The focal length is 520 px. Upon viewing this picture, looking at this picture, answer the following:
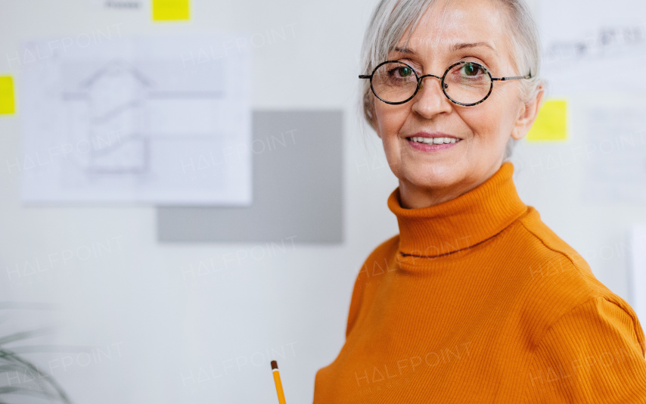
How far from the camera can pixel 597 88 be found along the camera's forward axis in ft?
3.86

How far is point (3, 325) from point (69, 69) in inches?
25.6

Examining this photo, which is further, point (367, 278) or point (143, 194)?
point (143, 194)

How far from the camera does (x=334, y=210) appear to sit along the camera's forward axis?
125cm

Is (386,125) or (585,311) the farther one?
(386,125)

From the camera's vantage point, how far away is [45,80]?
51.7 inches

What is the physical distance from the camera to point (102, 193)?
1.30 m

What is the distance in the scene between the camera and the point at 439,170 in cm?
71

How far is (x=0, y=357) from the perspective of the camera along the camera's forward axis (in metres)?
1.22

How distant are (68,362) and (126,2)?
2.88ft

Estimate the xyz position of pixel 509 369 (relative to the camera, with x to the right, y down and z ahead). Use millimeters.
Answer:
(217, 195, 592)

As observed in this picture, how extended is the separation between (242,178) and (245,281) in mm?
249

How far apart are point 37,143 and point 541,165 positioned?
121cm

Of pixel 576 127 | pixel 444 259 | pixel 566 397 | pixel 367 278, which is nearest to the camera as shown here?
pixel 566 397

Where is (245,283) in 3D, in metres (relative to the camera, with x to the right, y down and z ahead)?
(-0.19, 0.20, 1.27)

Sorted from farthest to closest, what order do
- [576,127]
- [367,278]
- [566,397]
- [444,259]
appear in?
[576,127] → [367,278] → [444,259] → [566,397]

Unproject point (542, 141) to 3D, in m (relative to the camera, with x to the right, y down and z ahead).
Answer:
(0.51, -0.14, 1.19)

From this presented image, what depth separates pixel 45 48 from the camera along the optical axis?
1314 millimetres

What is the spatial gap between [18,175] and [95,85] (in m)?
0.29

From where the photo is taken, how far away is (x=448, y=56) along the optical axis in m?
0.70

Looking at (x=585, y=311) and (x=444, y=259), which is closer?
(x=585, y=311)

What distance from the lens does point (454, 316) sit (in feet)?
2.23

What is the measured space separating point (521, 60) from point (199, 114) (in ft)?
2.60
